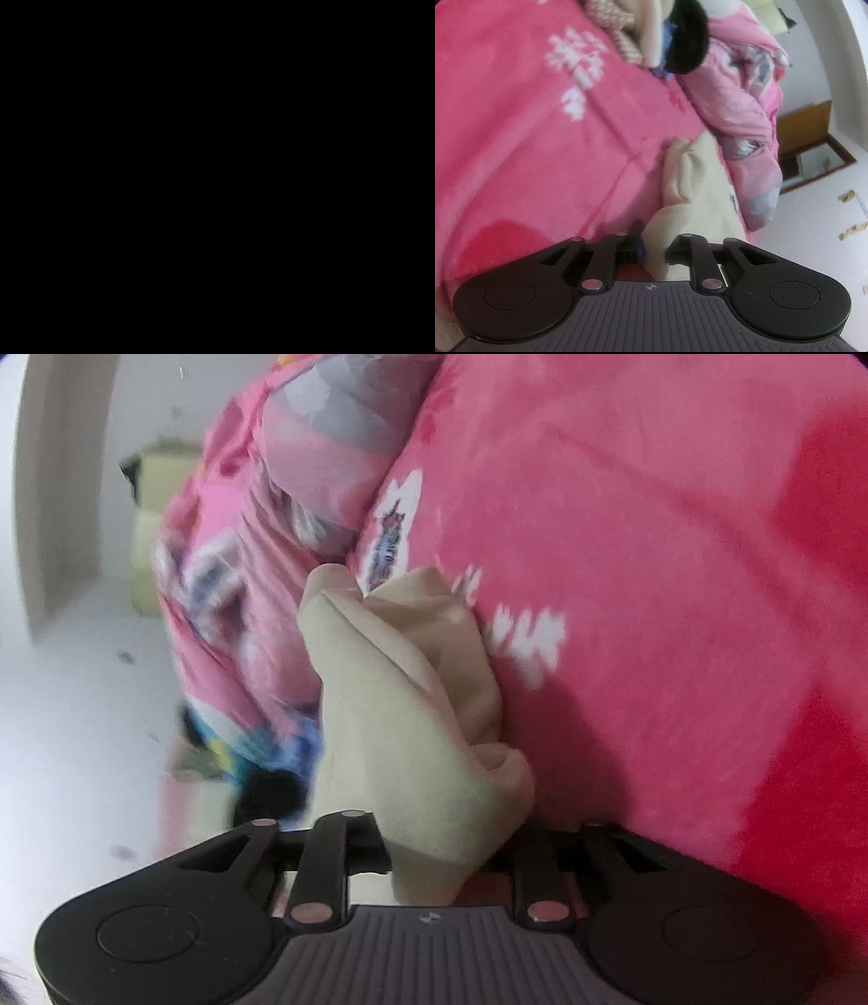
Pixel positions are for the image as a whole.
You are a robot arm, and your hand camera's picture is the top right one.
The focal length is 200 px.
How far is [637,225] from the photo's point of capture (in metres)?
0.16

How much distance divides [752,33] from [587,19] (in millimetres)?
638

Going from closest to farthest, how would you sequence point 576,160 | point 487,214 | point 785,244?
point 487,214 < point 576,160 < point 785,244

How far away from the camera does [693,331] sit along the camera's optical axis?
0.04m

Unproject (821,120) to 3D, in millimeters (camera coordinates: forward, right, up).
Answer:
(1863, 2180, 739)

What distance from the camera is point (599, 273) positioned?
0.07m

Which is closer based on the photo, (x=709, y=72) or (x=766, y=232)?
(x=709, y=72)

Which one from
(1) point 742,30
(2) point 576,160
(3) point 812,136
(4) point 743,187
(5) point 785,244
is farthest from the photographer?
(3) point 812,136

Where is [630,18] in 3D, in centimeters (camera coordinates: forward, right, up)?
(24.4, -3.6, 24.9)

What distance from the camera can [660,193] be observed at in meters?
0.21

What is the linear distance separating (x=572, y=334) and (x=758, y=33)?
862mm

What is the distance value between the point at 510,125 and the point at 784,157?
312.2cm

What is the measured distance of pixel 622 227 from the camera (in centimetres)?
14.8

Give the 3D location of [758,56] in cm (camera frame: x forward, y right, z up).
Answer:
(60.6, 41.4, 47.4)

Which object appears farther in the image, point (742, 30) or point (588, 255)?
point (742, 30)

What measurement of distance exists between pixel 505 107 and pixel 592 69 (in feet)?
0.40

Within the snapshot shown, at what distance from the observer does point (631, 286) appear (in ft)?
0.20

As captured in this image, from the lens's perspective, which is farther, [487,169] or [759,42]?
[759,42]

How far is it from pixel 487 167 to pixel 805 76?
2953 millimetres

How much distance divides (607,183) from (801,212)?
7.218 feet

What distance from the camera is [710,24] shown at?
20.06 inches

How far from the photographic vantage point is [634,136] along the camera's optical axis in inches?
8.38

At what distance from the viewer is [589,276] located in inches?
2.56
